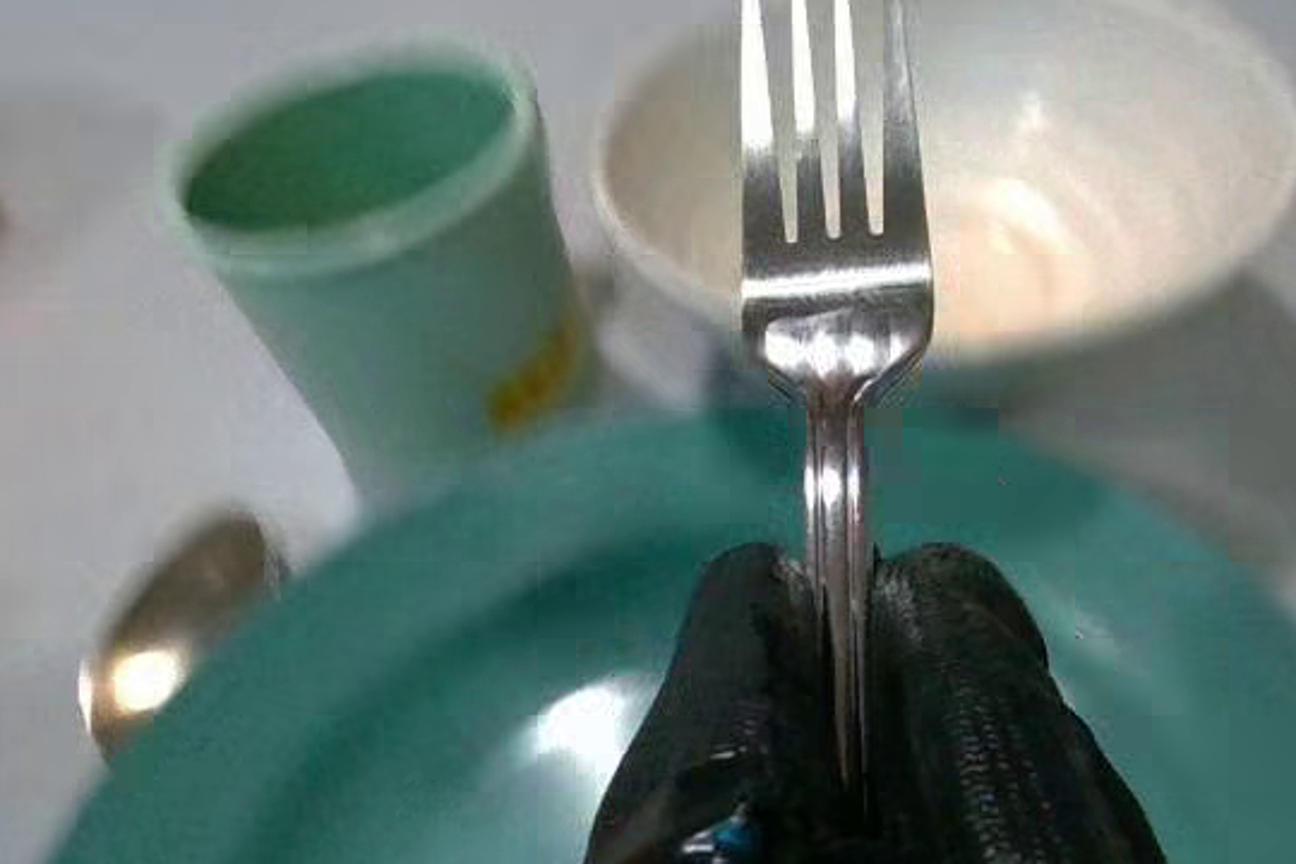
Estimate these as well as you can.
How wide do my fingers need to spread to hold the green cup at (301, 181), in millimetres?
The green cup at (301, 181): about 76 mm.
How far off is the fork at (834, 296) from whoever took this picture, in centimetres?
Its depth is about 12.1 cm.
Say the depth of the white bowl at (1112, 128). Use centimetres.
The depth is 25.9 cm.
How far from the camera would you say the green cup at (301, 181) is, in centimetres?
Maybe 24.1 cm.
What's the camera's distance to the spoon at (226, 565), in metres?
Roughly 0.239 m.
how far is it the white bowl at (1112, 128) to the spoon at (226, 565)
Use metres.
Around 0.255 m, point to point.
